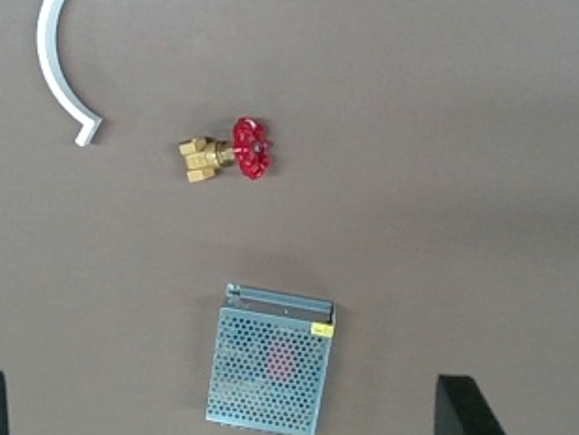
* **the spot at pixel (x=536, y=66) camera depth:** 60.2 centimetres.
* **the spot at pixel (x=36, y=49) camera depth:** 62.1 centimetres.
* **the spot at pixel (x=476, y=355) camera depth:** 67.5 centimetres.
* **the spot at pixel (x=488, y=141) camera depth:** 62.2 centimetres.
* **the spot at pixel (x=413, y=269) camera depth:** 65.6 centimetres.
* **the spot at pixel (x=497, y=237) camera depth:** 64.4 centimetres.
